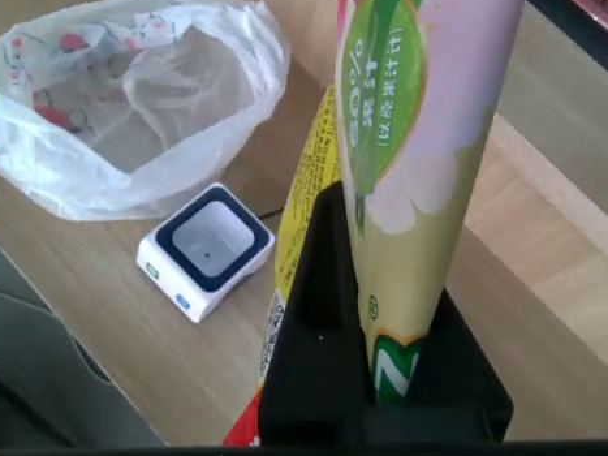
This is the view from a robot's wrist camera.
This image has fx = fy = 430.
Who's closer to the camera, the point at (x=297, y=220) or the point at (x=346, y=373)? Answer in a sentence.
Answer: The point at (x=346, y=373) is closer.
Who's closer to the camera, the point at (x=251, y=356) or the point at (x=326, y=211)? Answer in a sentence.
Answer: The point at (x=326, y=211) is closer.
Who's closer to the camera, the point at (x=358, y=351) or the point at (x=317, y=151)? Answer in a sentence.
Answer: The point at (x=358, y=351) is closer.
